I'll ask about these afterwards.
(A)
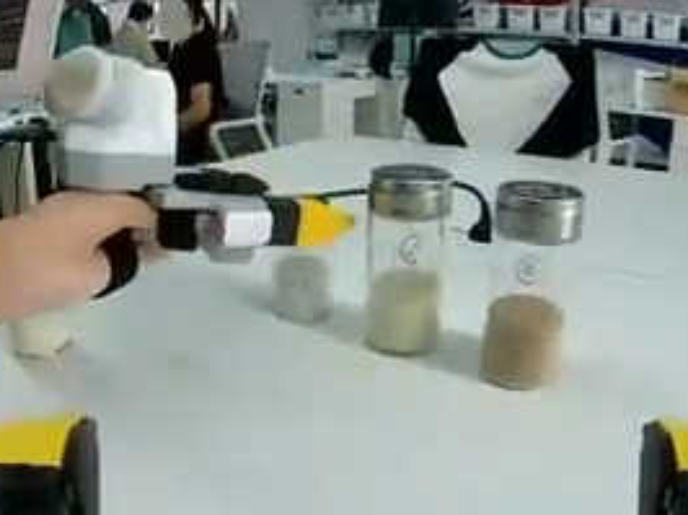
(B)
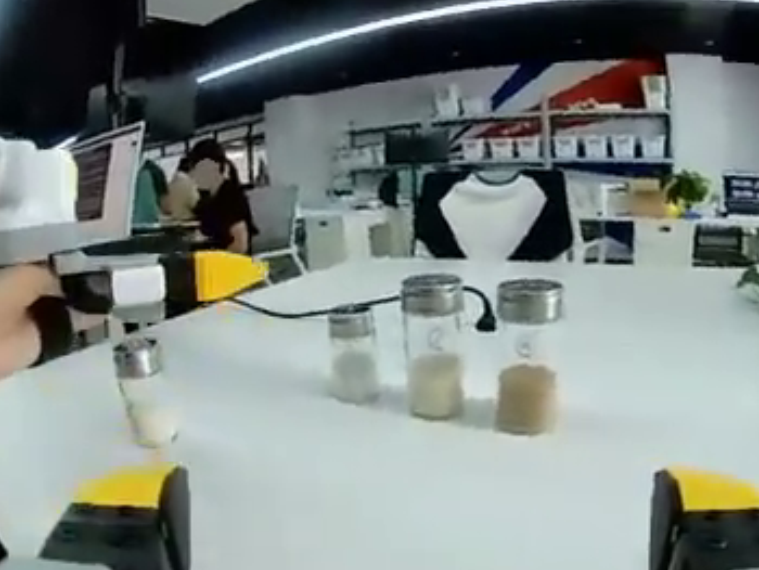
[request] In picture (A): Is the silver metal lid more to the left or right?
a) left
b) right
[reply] b
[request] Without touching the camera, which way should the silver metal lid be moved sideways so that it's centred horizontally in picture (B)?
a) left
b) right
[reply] a
